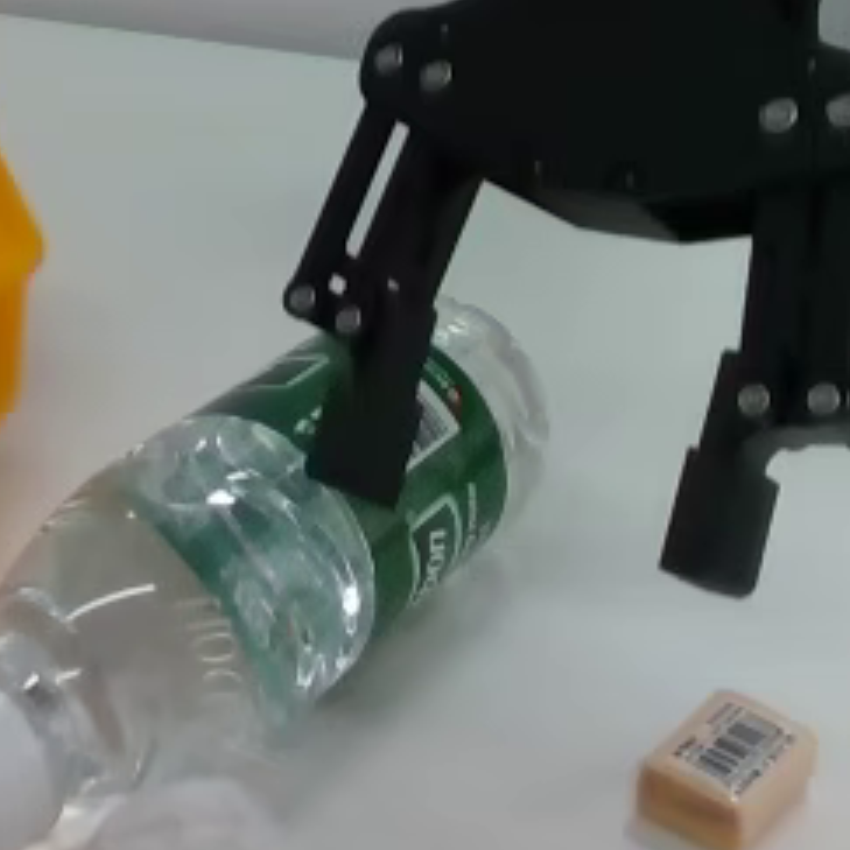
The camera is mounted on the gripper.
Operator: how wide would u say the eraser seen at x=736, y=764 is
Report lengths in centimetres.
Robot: 2.7 cm
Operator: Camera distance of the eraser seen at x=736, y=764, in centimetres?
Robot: 39.9 cm
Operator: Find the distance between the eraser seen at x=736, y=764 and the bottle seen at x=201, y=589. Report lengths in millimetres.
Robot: 106 mm
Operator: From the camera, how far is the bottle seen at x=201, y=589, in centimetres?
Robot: 38.4 cm
